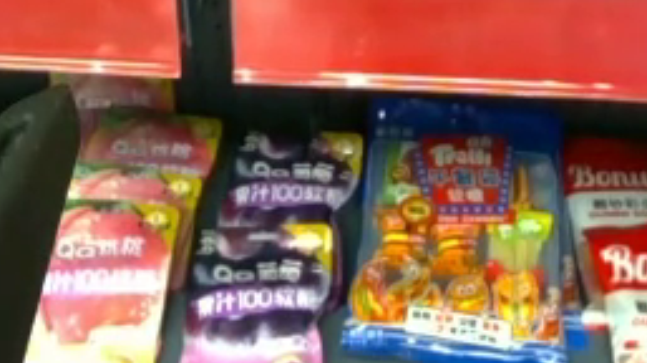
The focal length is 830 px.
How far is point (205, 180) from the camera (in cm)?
68.7
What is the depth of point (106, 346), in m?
0.59
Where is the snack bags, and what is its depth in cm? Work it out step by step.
Pixel: (446, 240)
Edge pixels: (362, 222), (560, 247)
Size in pixels = √((560 - 362)² + (247 - 222)²) = 200 px
Actual size ≈ 15.1 cm
Distance = focal length × actual size / size in pixels = 830 × 15.1 / 200 = 62.7 cm
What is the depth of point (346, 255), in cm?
64.0
